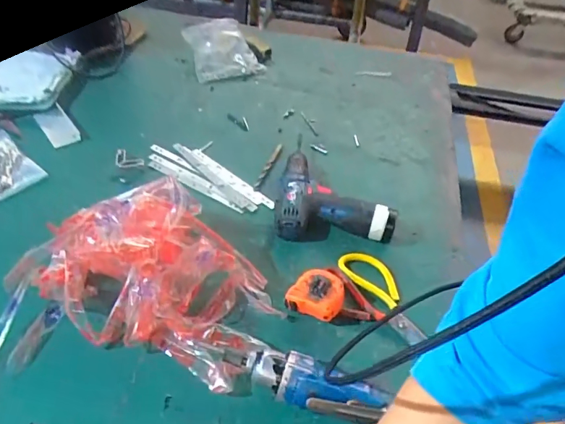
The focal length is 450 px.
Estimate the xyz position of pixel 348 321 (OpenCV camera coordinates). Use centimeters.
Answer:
(8.7, 14.5, 59.1)

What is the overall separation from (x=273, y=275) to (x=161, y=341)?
0.179 meters

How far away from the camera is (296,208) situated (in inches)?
26.21

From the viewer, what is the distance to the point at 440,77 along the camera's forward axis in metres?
1.058

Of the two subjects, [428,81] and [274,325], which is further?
[428,81]

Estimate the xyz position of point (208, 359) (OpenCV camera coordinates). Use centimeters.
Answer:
(-8.8, 17.6, 53.2)

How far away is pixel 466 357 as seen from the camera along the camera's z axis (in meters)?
0.316

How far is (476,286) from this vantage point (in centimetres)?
32.5

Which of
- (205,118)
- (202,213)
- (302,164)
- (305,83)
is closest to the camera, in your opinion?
(202,213)

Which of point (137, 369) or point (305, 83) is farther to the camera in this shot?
point (305, 83)

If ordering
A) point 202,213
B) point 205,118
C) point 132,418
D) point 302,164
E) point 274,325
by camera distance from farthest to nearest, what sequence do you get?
point 205,118
point 302,164
point 202,213
point 274,325
point 132,418

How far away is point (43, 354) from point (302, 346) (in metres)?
0.312

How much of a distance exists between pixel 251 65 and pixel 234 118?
0.188 meters

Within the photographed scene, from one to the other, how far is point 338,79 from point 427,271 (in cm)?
50.9

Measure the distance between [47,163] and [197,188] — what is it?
261 millimetres

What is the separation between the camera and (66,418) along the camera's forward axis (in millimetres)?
490

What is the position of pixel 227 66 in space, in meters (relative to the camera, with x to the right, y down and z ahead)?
(-0.122, -0.322, 0.991)

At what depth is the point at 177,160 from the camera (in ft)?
2.571

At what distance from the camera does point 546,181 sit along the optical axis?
0.789ft

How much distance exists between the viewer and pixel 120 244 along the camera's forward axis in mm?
507

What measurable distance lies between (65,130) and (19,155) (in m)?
0.093

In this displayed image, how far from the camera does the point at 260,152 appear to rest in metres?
0.952
